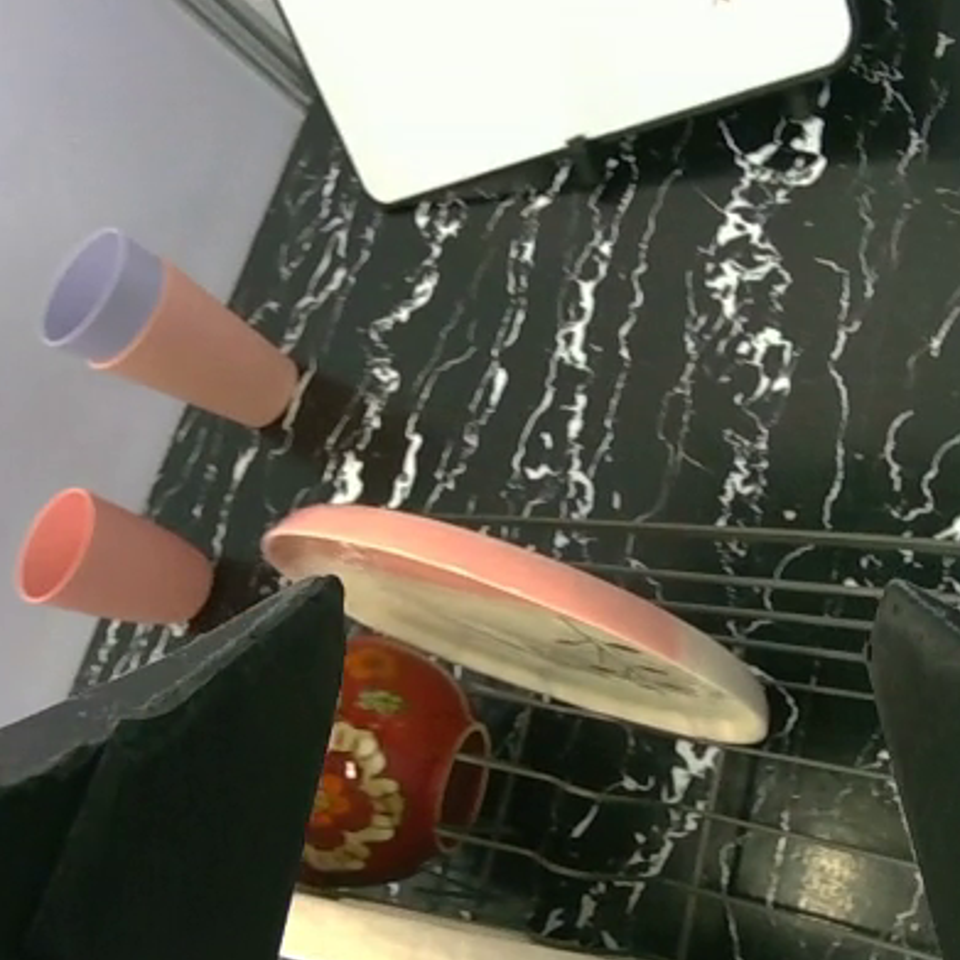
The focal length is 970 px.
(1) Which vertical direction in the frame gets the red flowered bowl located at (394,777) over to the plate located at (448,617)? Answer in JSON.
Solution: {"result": "up"}
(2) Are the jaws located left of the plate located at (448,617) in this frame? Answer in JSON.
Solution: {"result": false}
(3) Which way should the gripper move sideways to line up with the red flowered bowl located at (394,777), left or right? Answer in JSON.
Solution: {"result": "left"}
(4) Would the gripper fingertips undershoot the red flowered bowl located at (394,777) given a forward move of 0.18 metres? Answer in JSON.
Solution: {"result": false}
